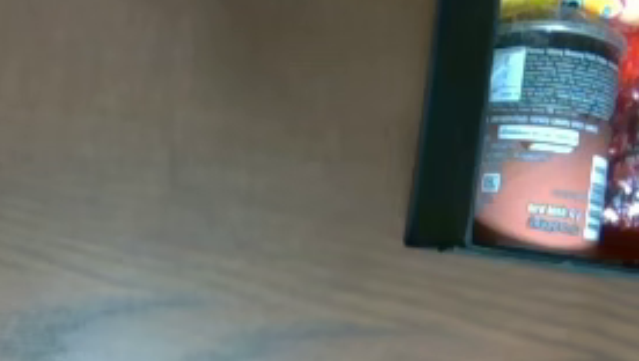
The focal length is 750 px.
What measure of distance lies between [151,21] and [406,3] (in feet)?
0.438

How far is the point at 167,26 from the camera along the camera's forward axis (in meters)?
0.388

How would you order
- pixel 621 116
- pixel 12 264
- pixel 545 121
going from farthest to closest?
pixel 621 116 → pixel 12 264 → pixel 545 121

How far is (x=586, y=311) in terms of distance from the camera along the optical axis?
41.0 cm

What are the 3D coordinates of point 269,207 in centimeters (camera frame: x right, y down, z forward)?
(-2.7, 1.4, 39.0)

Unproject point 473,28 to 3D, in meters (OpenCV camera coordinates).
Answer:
(0.068, -0.068, 0.358)

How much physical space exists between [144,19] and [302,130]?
10.0 cm

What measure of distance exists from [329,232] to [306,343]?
0.191 ft

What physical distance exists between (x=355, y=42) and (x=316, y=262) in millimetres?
116

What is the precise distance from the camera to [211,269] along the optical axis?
38.3 cm

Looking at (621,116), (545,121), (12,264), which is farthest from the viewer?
(621,116)

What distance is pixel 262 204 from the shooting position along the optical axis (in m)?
0.389

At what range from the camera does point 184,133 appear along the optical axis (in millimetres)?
386

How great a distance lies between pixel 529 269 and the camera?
40.7 cm

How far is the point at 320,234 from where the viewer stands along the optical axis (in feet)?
1.288

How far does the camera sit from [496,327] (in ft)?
1.321

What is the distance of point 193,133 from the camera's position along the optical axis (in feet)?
1.268

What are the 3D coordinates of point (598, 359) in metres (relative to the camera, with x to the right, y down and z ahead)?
(0.141, 0.093, 0.409)

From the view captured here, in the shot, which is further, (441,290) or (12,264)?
(441,290)

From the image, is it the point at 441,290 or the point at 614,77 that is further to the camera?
the point at 441,290

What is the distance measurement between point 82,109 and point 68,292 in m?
0.095

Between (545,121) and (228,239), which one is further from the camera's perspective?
(228,239)

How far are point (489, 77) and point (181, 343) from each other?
19.5 centimetres
